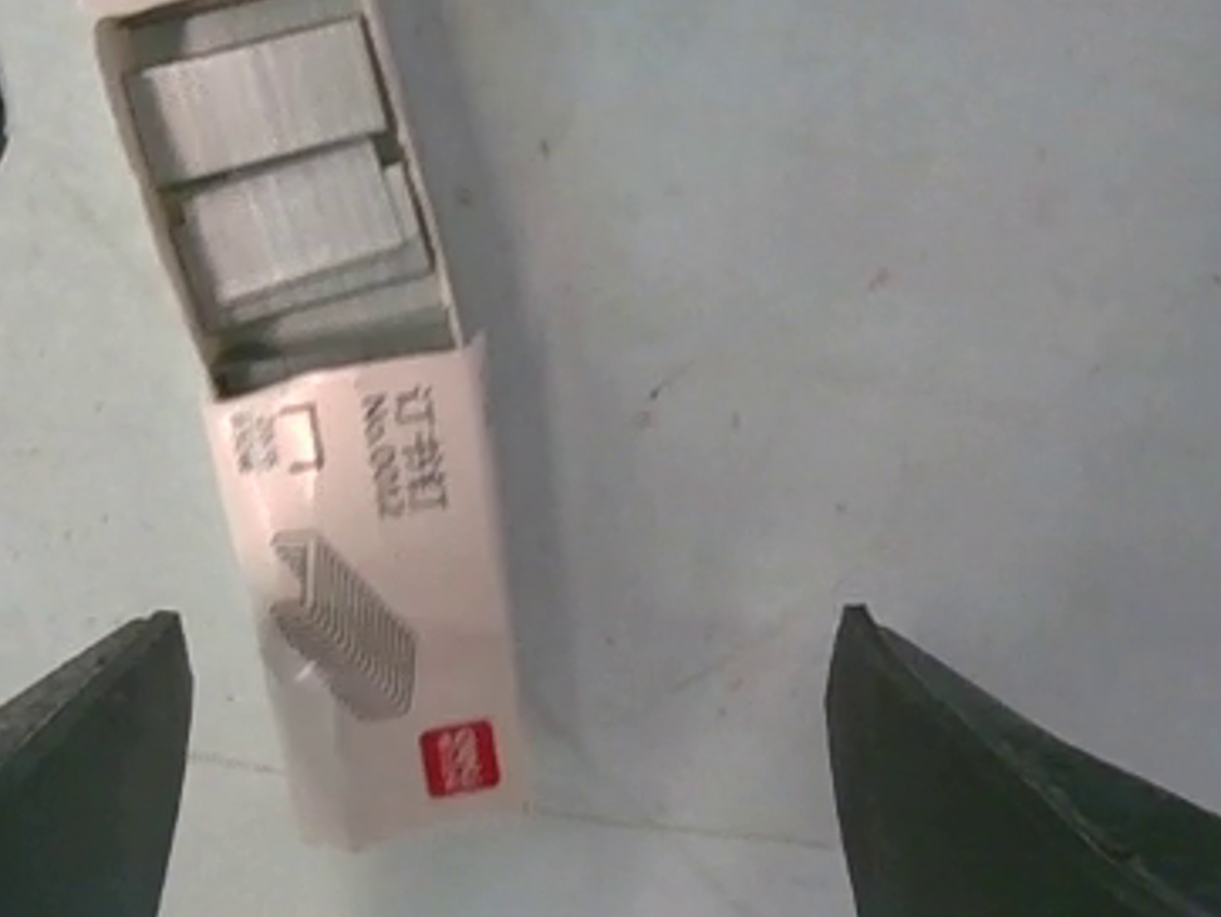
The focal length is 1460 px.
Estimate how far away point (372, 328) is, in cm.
16.4
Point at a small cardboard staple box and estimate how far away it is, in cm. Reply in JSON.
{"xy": [241, 32], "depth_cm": 15.8}
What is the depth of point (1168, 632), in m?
0.185
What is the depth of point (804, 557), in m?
0.180
